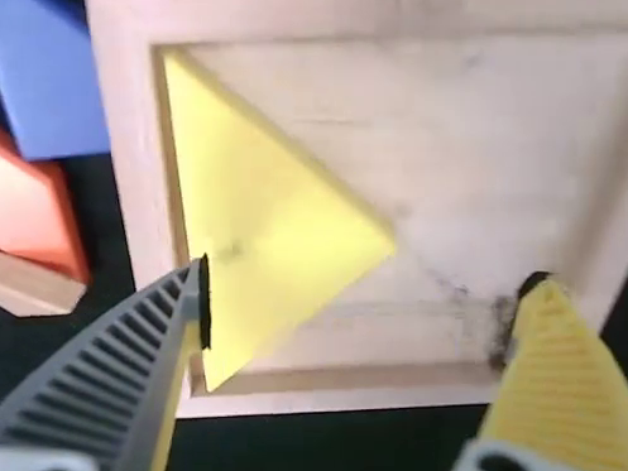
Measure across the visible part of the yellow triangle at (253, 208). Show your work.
Physical span ≈ 3.9 cm
Edge pixels: (183, 220), (351, 193)
Span in the image = sqrt((351 - 183)^2 + (220 - 193)^2) = 170 px
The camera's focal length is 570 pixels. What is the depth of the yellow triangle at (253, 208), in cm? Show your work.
Depth = focal length * physical span / span in the image = 570 * 3.9 / 170 = 13.1 cm
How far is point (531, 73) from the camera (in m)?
0.118
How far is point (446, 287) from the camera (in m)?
0.150
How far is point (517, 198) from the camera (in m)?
0.135
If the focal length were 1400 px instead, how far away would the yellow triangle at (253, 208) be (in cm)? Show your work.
Depth = focal length * physical span / span in the image = 1400 * 3.9 / 170 = 32.1 cm
